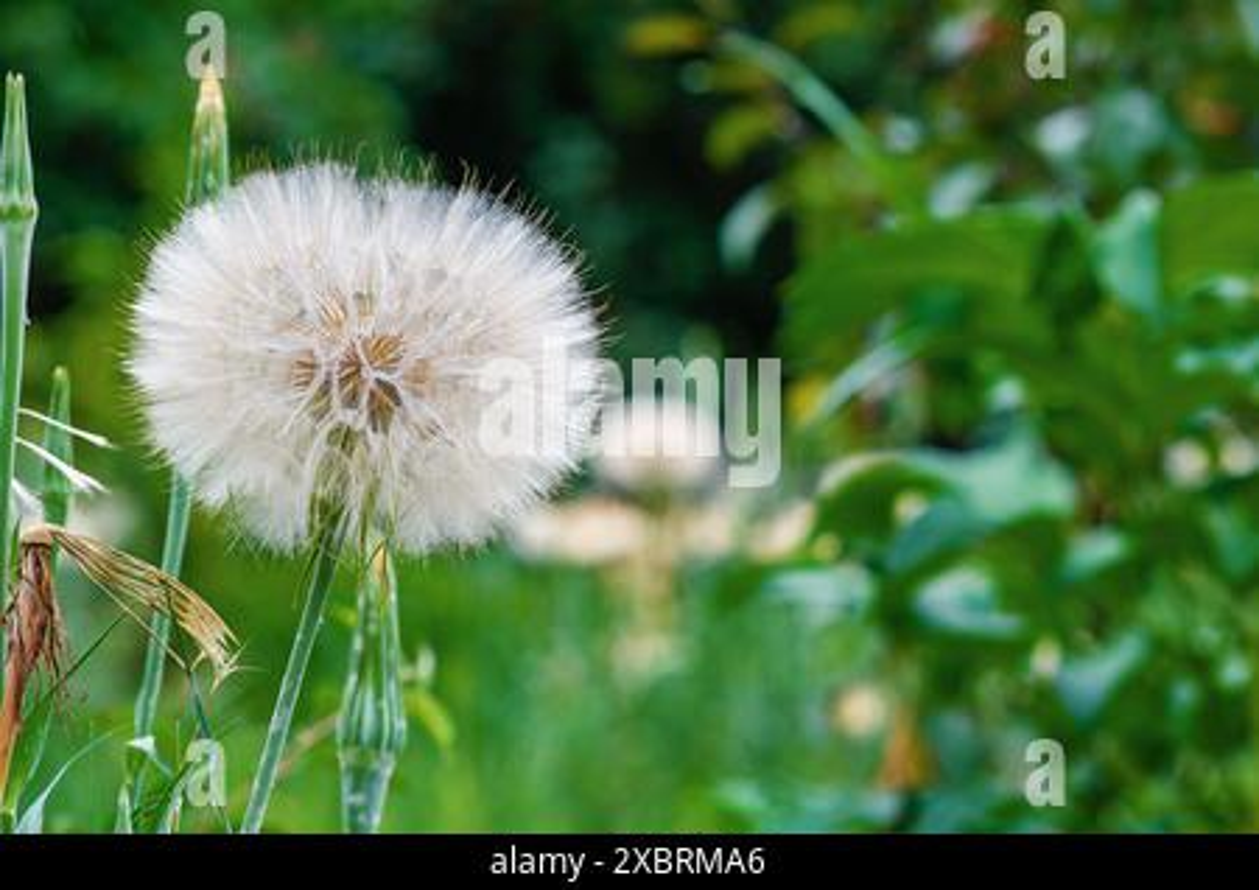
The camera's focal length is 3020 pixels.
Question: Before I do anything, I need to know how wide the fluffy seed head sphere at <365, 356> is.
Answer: roughly 84mm

